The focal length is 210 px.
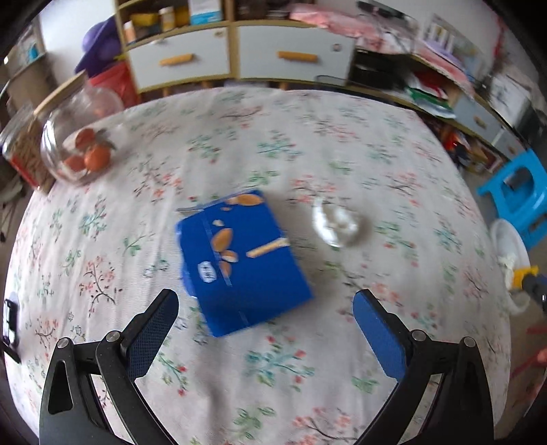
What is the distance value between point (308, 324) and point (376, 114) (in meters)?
0.312

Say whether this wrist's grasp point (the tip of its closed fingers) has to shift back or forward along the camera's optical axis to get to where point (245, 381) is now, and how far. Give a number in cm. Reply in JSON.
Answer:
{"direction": "back", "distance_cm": 2.0}

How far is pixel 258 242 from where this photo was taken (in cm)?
13.8

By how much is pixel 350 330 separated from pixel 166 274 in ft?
0.458

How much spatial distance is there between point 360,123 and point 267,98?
135 mm

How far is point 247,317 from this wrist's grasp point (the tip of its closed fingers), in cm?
2.5

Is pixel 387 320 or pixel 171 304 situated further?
pixel 171 304

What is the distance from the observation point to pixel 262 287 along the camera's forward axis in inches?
4.93

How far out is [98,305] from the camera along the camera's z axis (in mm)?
122

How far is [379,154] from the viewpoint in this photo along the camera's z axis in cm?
21.5

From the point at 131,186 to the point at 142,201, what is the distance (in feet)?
0.098

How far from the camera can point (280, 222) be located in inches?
6.57

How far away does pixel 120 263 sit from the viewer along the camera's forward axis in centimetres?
14.2

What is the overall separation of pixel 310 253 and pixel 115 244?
6.54 inches

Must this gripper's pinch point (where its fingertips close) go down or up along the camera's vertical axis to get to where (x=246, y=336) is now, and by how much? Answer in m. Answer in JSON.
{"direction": "down", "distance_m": 0.035}

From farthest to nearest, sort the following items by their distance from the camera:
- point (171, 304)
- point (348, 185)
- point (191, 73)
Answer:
point (191, 73)
point (348, 185)
point (171, 304)

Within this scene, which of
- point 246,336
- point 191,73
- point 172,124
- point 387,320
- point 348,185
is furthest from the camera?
point 191,73

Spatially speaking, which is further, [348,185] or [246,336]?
[348,185]

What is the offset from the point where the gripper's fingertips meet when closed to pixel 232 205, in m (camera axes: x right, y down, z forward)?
(-0.025, -0.053, 0.019)

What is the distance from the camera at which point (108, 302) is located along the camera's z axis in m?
0.125

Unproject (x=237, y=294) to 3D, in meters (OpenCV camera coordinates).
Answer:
(-0.018, 0.039, 0.122)

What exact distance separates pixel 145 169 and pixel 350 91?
0.713 m

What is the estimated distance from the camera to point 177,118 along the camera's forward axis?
0.758ft

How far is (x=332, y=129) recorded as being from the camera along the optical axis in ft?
0.755

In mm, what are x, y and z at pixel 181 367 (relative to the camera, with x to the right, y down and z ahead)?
(-58, 91, 110)

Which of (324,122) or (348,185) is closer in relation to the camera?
(348,185)

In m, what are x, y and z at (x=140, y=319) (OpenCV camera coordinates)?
(-0.055, 0.039, 0.073)
